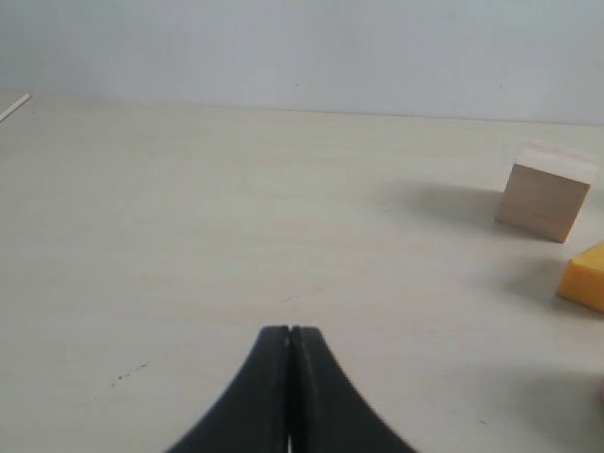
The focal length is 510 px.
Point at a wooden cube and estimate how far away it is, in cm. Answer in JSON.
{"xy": [547, 190], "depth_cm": 43.4}
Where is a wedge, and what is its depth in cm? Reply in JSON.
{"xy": [597, 275], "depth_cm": 36.7}
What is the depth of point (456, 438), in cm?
29.4
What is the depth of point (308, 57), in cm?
62.6
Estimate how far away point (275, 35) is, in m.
0.612
